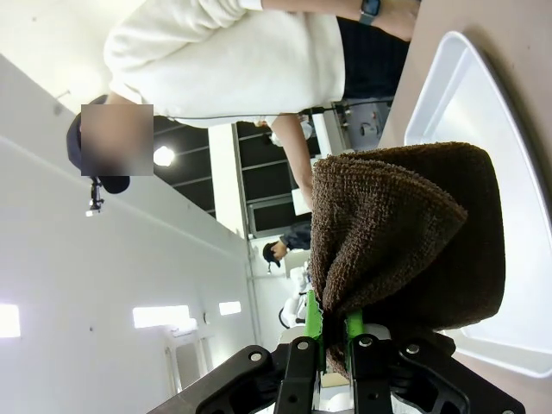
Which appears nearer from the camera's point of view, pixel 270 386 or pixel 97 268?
pixel 270 386

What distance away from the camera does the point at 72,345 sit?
5.079 ft

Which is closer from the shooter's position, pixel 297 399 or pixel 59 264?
pixel 297 399

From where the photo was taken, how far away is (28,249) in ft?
4.595

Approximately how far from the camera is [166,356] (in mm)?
2586

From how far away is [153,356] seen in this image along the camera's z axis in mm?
2393

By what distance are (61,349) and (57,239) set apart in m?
0.682

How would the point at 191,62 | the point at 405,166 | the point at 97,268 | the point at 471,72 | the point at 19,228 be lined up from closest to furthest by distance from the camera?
the point at 405,166 → the point at 471,72 → the point at 191,62 → the point at 19,228 → the point at 97,268

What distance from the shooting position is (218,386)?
0.268 ft

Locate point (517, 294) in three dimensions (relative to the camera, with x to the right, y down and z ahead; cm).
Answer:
(26.0, 8.2, 25.2)

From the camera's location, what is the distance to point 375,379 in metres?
0.078

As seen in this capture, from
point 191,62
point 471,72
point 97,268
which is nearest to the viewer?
point 471,72

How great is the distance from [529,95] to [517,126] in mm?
34

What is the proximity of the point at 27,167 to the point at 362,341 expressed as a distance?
6.760 feet

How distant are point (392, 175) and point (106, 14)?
3293mm

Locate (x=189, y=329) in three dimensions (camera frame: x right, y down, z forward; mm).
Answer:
(-876, 1202, 3149)

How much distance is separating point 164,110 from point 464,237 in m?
0.731

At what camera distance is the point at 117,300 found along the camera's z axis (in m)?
2.143

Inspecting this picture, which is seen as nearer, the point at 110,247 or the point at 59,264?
the point at 59,264

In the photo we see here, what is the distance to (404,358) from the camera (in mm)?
86

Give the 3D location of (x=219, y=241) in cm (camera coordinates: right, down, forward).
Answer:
(-78.1, 36.9, 469.5)

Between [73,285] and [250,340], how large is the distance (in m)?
3.808

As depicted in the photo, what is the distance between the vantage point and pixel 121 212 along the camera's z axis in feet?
8.004
